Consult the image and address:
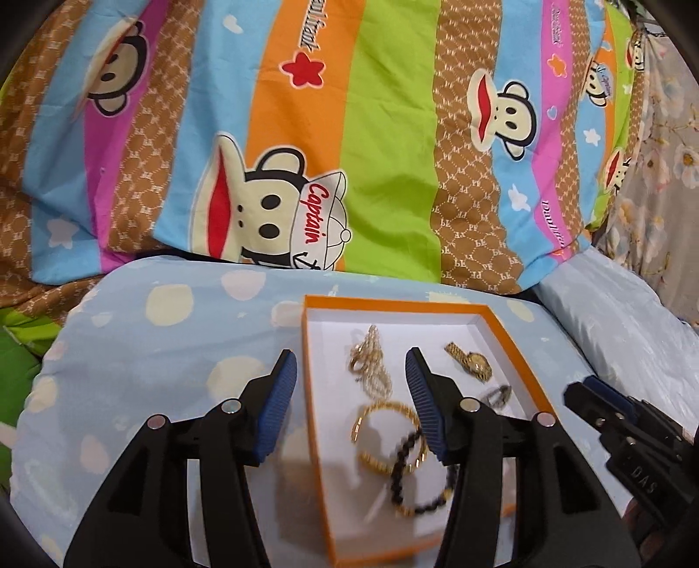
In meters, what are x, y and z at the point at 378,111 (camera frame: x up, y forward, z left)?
(0.255, 0.339, -0.043)

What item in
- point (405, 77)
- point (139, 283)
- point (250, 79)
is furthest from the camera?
point (405, 77)

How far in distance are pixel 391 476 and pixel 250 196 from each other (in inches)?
12.19

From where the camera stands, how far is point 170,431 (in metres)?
0.061

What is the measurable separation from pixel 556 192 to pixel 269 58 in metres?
0.658

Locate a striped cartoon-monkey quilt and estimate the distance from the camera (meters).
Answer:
[350, 131], 0.332 meters

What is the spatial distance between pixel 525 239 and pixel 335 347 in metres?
0.392

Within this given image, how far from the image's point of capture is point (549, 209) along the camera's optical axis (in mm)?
475

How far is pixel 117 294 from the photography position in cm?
20.6

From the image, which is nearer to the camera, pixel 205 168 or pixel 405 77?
pixel 205 168

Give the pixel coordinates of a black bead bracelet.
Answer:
(409, 481)

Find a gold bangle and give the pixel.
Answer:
(376,430)

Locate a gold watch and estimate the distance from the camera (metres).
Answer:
(470, 361), 0.234 metres

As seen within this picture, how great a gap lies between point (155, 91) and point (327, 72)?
0.284m

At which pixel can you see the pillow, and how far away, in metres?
[175,349], 0.183 metres

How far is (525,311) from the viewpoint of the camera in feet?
1.135

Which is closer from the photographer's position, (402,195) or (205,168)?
(205,168)

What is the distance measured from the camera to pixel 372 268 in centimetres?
36.3

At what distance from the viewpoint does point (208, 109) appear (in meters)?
0.255

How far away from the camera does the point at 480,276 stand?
361 millimetres

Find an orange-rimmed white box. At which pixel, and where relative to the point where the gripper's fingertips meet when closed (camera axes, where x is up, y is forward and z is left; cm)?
[396, 305], offset (1.4, 12.5, -4.5)

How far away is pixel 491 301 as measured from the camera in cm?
34.8

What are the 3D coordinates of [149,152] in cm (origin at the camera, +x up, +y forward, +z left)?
(19.9, 29.0, 30.4)
